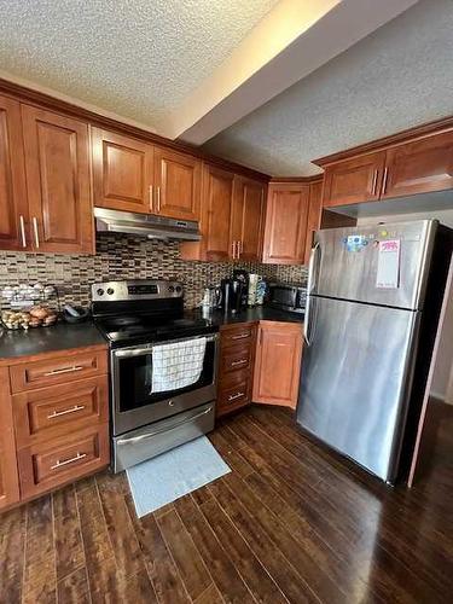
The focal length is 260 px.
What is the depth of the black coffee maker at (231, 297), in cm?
259.0
